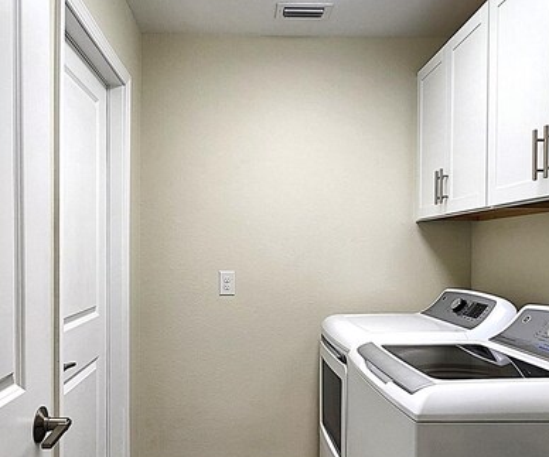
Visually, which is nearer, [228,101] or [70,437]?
[70,437]

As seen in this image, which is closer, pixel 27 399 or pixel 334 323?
pixel 27 399

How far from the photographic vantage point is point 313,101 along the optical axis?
3123 mm

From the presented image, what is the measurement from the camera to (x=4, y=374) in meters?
0.87

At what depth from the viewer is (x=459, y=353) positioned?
6.22 ft

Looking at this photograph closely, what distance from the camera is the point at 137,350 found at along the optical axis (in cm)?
297

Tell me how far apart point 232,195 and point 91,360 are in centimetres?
111

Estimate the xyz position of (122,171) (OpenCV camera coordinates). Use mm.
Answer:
(-669, -247, 2707)

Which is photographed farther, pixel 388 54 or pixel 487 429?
pixel 388 54

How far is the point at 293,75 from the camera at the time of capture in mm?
3122

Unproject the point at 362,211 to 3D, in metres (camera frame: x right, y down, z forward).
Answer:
(0.44, -0.08, 3.12)

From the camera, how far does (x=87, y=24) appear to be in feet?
6.59

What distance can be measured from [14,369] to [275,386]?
2.29 m

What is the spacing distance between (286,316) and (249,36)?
1.40m

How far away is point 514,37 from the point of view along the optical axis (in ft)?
6.35

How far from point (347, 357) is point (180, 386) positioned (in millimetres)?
1219

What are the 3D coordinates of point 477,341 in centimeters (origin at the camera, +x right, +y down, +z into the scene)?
(70, 39, 214)

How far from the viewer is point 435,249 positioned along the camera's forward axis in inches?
123

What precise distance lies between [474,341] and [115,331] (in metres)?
1.49

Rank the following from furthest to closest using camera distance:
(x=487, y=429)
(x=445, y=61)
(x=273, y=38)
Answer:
(x=273, y=38)
(x=445, y=61)
(x=487, y=429)

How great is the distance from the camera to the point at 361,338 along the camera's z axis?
221cm

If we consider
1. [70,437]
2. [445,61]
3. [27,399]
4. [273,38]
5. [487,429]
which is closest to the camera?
[27,399]

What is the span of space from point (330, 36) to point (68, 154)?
61.2 inches
